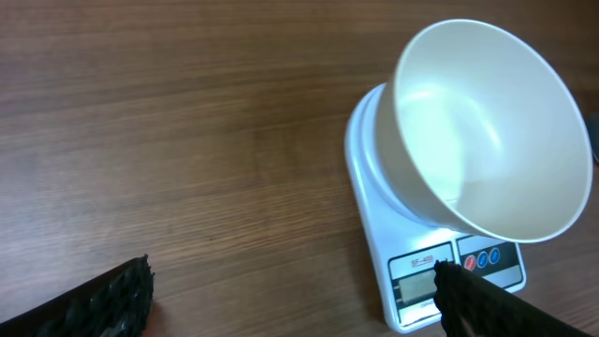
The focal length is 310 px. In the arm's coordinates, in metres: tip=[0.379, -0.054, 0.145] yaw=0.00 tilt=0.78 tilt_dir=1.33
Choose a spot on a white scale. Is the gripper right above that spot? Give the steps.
White scale: at (408, 244)
Spot straight below the gripper: (252, 266)
Offset right in the picture ≈ 0.129 m
Offset up in the picture ≈ 0.019 m
Picture right, in the arm's axes = (cos(yaw), sin(yaw)) = (cos(0.00), sin(0.00)) = (1.000, 0.000)
Picture up, in the arm's axes = (-sin(yaw), cos(yaw)) = (0.000, 1.000)
Move = offset right × picture right + offset up × picture up = 0.129 × (1.000, 0.000) + 0.019 × (0.000, 1.000) = (0.129, 0.019) m
Goal = tip + move = (0.379, -0.054) + (0.129, 0.019) = (0.508, -0.035) m
Length of the move = √(0.129² + 0.019²) = 0.130 m
Lined up (within 0.02 m)? 0.130 ≥ 0.02, so no
